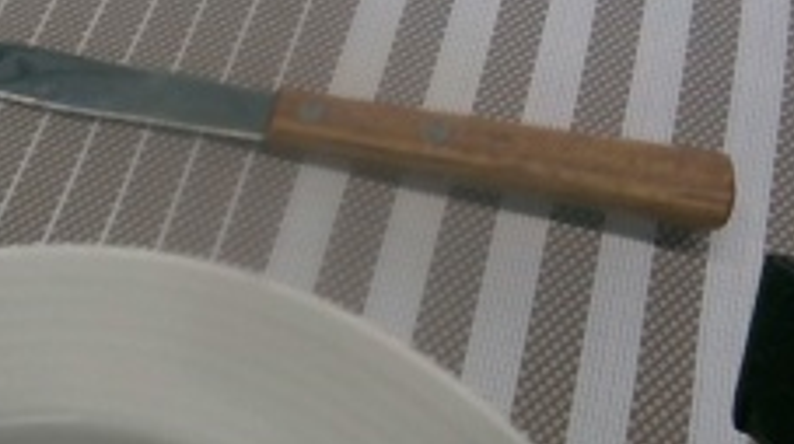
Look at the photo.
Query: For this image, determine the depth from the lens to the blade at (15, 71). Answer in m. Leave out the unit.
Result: 0.187
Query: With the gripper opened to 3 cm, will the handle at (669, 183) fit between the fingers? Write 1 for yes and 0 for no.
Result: 1
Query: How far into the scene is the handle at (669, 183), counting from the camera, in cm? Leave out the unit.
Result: 15.3
